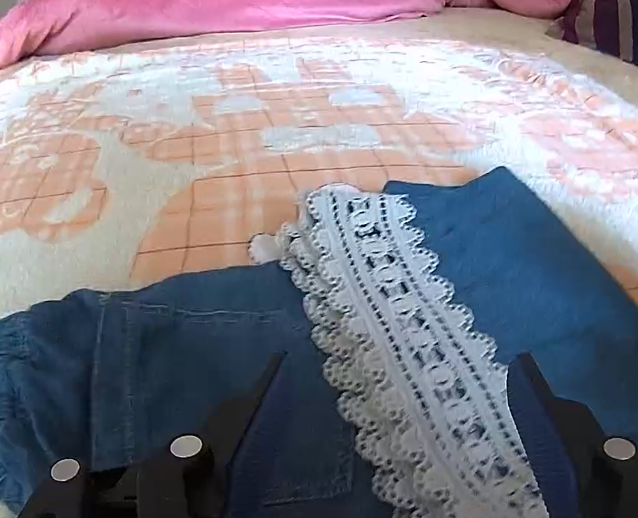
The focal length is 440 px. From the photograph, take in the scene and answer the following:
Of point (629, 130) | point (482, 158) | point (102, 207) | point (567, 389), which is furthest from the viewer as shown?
point (629, 130)

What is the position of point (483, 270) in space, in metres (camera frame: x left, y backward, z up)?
(-0.093, -0.236, -0.006)

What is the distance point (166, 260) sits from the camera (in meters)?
0.268

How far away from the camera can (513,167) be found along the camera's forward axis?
1.153ft

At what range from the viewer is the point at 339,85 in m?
0.486

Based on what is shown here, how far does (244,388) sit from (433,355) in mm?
86

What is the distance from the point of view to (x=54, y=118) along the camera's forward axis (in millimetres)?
452

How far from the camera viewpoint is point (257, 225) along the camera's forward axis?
0.294m

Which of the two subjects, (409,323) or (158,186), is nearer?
(409,323)

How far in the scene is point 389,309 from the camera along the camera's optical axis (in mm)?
206

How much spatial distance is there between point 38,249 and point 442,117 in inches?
15.47

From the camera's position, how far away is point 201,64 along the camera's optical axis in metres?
0.565

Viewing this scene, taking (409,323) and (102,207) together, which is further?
(102,207)

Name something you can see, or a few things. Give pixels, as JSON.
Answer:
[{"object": "white lace band", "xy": [407, 354]}]

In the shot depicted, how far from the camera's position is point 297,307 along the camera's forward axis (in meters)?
0.221

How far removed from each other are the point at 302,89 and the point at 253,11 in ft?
1.276

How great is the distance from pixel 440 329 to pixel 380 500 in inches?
3.39

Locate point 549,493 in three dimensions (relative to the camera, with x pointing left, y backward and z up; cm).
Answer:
(-4.4, -7.0, -4.8)
